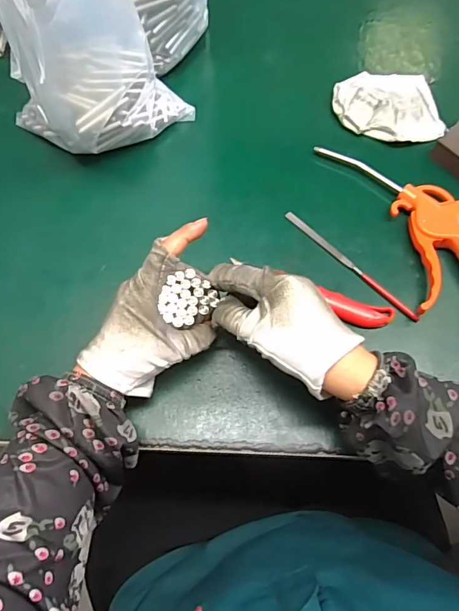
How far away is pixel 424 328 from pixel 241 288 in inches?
7.10

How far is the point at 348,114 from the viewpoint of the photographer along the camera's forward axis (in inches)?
18.30

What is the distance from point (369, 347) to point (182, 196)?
238 millimetres

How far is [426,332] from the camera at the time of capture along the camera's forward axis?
380mm

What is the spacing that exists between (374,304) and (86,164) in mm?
329

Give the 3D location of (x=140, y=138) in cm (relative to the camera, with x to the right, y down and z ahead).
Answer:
(-9.1, -17.5, 46.2)

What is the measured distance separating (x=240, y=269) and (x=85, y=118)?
0.735 ft

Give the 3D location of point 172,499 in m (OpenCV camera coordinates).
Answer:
(-0.067, 0.238, 0.541)

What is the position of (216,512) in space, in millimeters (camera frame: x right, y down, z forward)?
(-14, 257, 546)

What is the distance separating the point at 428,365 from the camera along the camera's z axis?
1.204 feet

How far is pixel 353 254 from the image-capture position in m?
0.41

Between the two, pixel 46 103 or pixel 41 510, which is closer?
pixel 41 510

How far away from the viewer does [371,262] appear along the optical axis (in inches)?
15.92

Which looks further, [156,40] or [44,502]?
[156,40]

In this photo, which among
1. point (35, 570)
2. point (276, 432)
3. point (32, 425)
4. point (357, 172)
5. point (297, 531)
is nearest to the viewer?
point (35, 570)

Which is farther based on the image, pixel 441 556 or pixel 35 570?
pixel 441 556

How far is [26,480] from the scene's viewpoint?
28.4 centimetres

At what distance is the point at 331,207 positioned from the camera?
17.09 inches

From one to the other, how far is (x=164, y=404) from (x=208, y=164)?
258 mm

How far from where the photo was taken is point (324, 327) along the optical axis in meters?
0.29

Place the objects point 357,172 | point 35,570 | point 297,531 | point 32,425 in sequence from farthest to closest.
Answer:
1. point 357,172
2. point 297,531
3. point 32,425
4. point 35,570

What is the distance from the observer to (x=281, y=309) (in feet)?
0.97

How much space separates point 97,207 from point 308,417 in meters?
0.29
